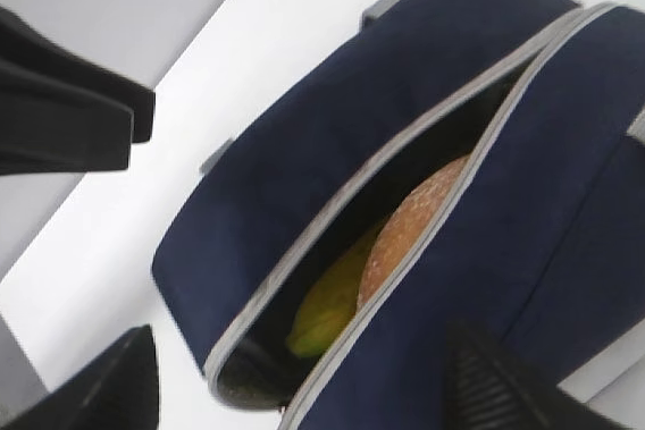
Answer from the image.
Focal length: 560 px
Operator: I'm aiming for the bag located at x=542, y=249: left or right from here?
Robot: Right!
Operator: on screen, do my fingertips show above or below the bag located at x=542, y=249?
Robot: The fingertips appear below the bag located at x=542, y=249 in the photo.
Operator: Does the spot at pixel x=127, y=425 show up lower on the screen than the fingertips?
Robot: Yes.
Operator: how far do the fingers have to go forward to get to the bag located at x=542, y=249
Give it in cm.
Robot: I'd say 7.2 centimeters.
